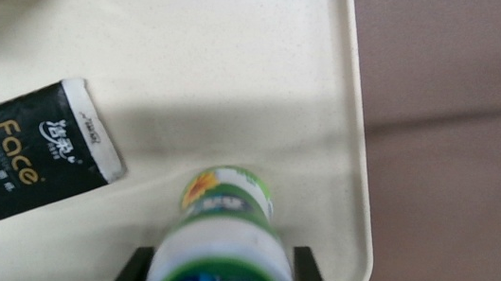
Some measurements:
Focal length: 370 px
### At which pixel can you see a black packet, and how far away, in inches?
[27, 149], 6.7 inches

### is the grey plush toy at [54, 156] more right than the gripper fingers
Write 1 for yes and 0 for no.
No grey plush toy in view, so I can't say.

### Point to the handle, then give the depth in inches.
I don't see any handle in this image.

